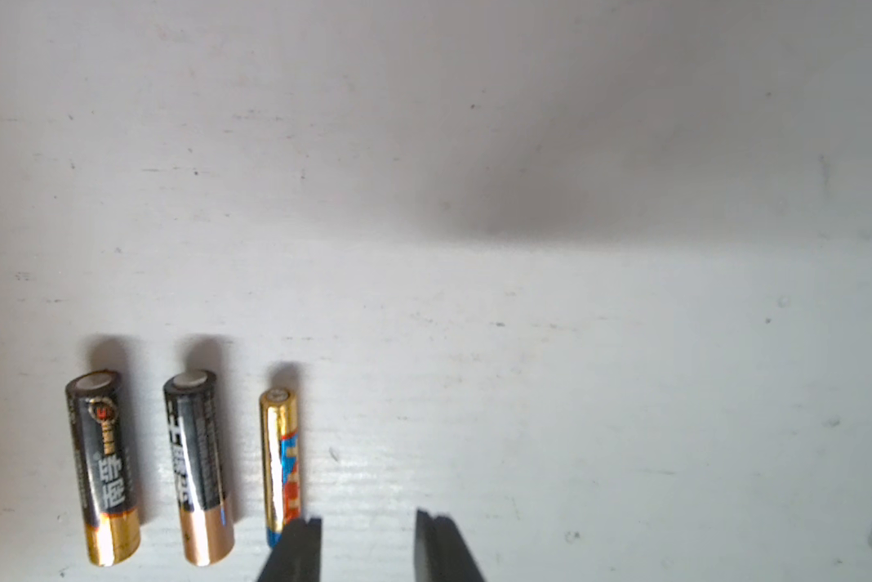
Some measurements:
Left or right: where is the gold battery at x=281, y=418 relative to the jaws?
left
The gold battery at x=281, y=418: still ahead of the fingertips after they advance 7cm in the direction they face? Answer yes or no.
no
